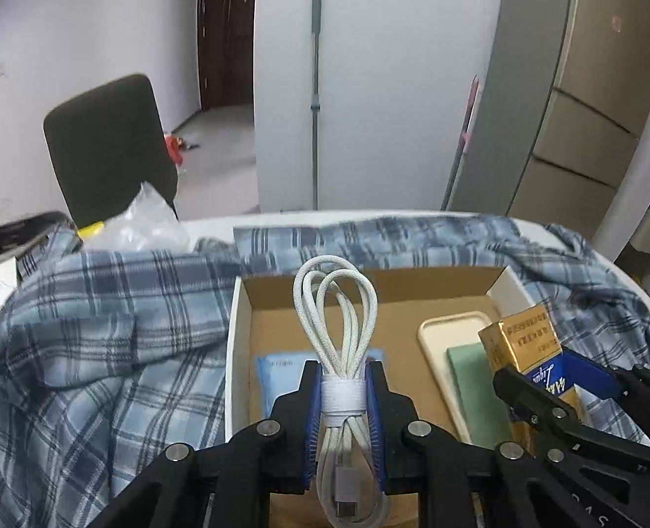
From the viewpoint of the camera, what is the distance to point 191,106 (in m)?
3.07

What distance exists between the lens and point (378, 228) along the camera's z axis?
1.133 feet

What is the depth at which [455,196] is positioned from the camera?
137.5 cm

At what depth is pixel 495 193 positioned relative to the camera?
1.01 m

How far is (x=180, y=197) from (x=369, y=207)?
128.3 centimetres

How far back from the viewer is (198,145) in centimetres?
250.7

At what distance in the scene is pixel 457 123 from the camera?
3.733 feet

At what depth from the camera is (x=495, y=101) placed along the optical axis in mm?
932

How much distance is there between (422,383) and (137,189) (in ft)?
3.16

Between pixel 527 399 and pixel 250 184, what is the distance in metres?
2.06

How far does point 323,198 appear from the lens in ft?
4.63

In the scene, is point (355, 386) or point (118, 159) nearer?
point (355, 386)

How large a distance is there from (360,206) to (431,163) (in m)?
0.40

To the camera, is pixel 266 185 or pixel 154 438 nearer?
pixel 154 438

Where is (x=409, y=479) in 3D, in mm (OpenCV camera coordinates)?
(21, 54, 60)

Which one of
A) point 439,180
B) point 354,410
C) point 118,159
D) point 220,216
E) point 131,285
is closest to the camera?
point 354,410

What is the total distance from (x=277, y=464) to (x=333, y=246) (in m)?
0.25

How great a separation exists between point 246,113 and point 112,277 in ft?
11.98

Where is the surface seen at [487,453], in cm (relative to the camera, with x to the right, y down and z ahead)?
(4.5, 5.2, 6.3)

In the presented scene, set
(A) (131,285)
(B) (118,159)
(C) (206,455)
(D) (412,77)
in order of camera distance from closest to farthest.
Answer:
(C) (206,455), (A) (131,285), (B) (118,159), (D) (412,77)

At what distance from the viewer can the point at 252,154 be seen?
7.676 feet

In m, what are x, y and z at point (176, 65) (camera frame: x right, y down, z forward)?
(-1.616, -2.167, 2.444)

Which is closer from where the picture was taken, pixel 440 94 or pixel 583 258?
pixel 583 258
